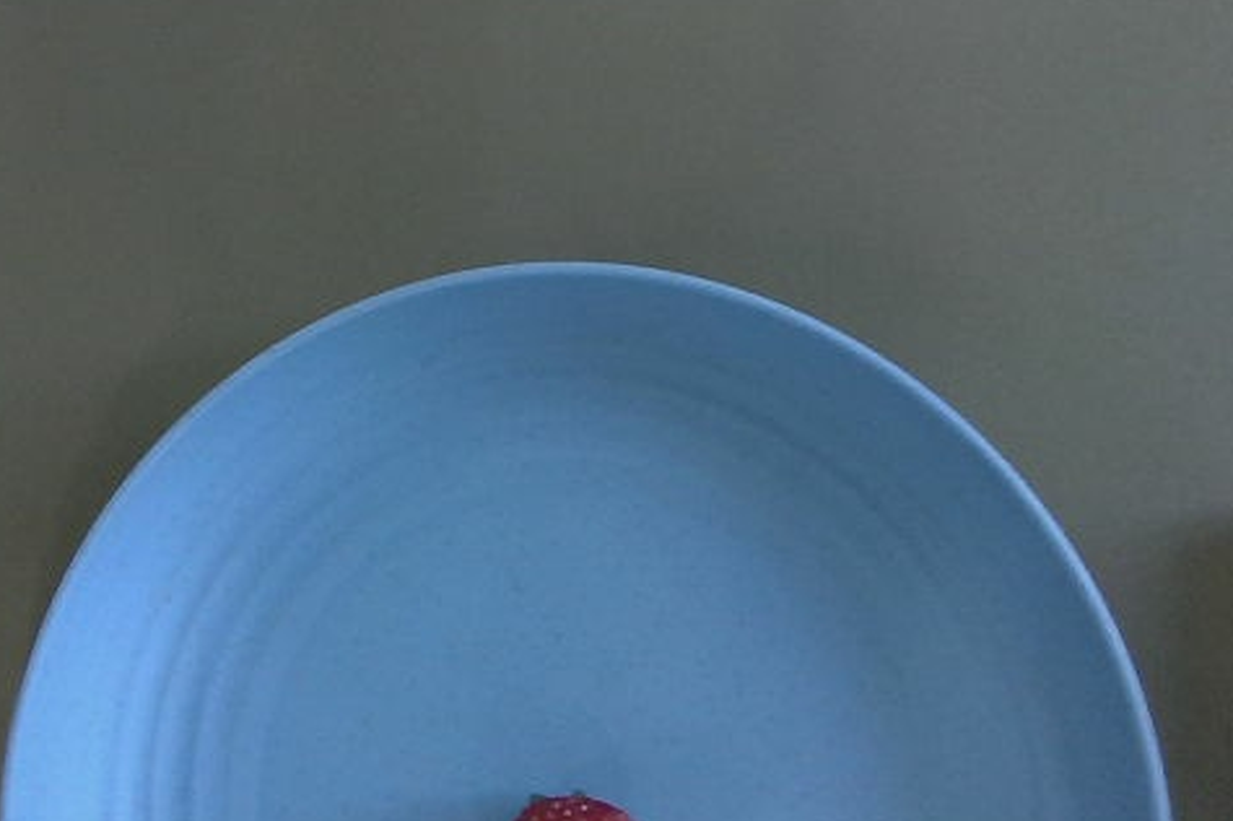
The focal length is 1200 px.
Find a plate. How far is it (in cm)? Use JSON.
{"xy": [611, 531], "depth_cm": 26.2}
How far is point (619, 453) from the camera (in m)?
0.263
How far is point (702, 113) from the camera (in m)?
0.276
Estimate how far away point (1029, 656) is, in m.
0.236
